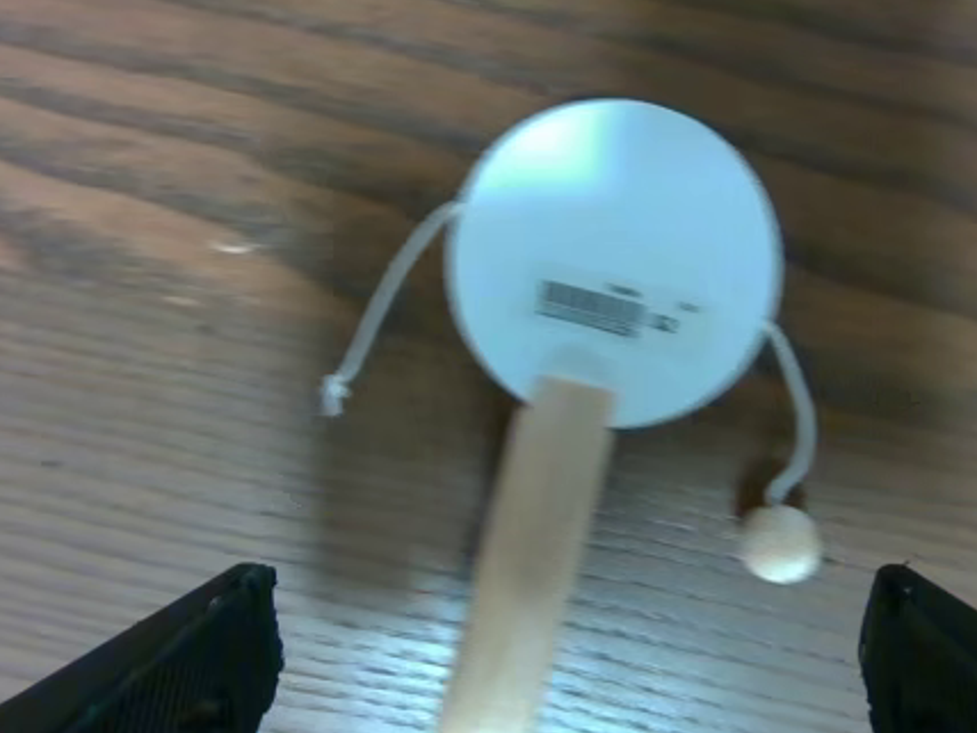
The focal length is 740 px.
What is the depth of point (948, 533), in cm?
12.4
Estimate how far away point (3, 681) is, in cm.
13.1
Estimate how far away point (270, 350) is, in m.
0.13
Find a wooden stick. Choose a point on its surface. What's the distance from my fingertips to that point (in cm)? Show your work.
Where the fingertips would meet: at (550, 607), depth ≈ 9.5 cm
Wooden stick: at (560, 444), depth ≈ 11.1 cm
Forward = object depth - fingertip depth = 11.1 - 9.5 = 1.6 cm
Right of the fingertips ≈ 0.1 cm
Down from the fingertips ≈ -1.9 cm
Distance = √(forward² + right² + down²) = √(1.6² + 0.1² + (-1.9)²) = 2.5 cm
